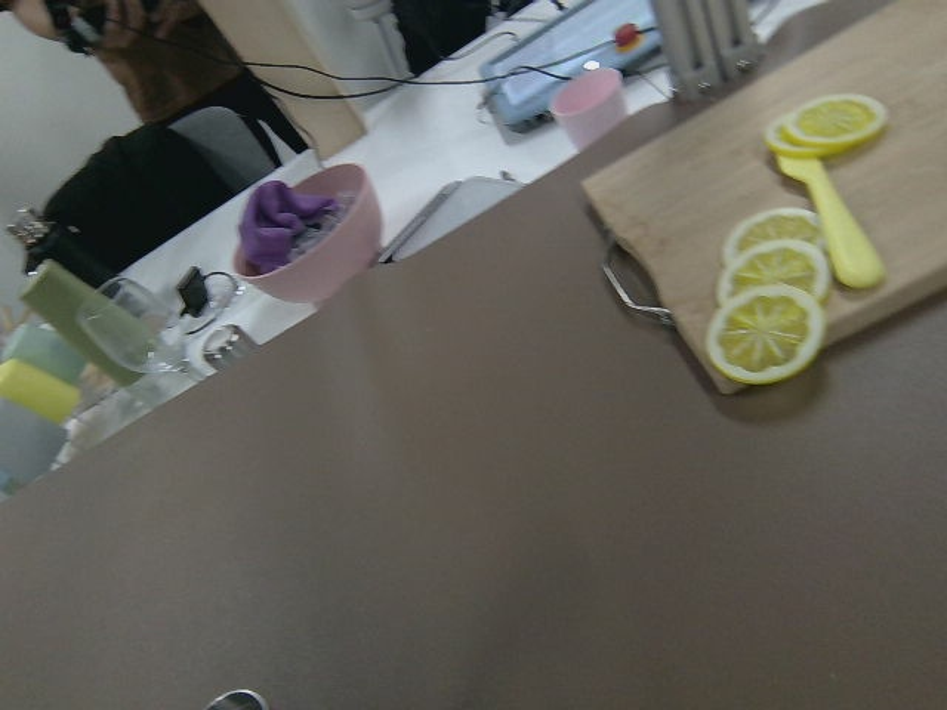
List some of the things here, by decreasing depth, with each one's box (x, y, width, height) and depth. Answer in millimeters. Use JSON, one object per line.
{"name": "black chair", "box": [27, 106, 253, 179], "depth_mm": 1295}
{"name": "purple cloth", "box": [240, 180, 97, 94], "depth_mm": 811}
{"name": "gray tablet", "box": [379, 176, 143, 87], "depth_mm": 779}
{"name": "pink bowl", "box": [234, 164, 148, 139], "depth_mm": 778}
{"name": "pink cup", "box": [550, 68, 77, 83], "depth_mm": 733}
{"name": "clear drinking glass", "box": [77, 277, 118, 99], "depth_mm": 690}
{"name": "wooden cutting board", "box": [583, 0, 364, 393], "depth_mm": 468}
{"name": "lemon slice", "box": [783, 93, 105, 58], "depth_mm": 424}
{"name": "lemon slice", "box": [722, 207, 101, 58], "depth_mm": 401}
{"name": "lemon slice", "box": [716, 240, 116, 63], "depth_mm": 372}
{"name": "lemon slice", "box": [706, 284, 120, 101], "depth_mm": 357}

